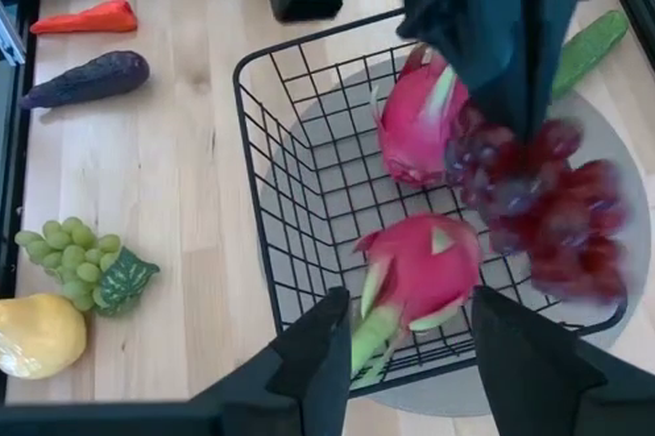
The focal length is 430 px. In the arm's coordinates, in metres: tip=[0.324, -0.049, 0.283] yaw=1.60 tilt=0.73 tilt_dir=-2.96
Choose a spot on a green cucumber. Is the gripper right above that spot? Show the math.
Green cucumber: at (589, 48)
Spot straight below the gripper: (424, 372)
Error right in the picture ≈ 0.181 m
Error up in the picture ≈ 0.310 m
Picture right, in the arm's axes = (cos(yaw), sin(yaw)) = (cos(1.60), sin(1.60)) = (-0.029, 1.000)
Picture up, in the arm's axes = (-sin(yaw), cos(yaw)) = (-1.000, -0.029)
Move = error right × picture right + error up × picture up = 0.181 × (-0.029, 1.000) + 0.310 × (-1.000, -0.029) = (-0.315, 0.172) m
Goal = tip + move = (0.324, -0.049) + (-0.315, 0.172) = (0.009, 0.123) m
Length of the move = √((-0.315)² + 0.172²) = 0.359 m
Lined up (within 0.02 m)? 0.359 ≥ 0.02, so no
